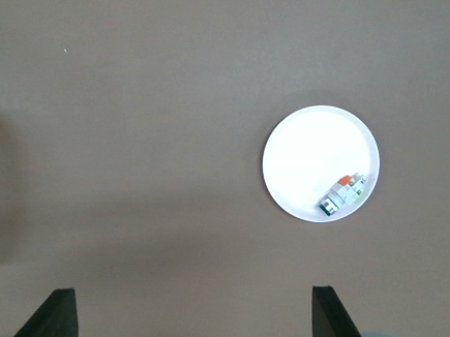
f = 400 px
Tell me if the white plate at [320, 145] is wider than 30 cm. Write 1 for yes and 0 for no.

0

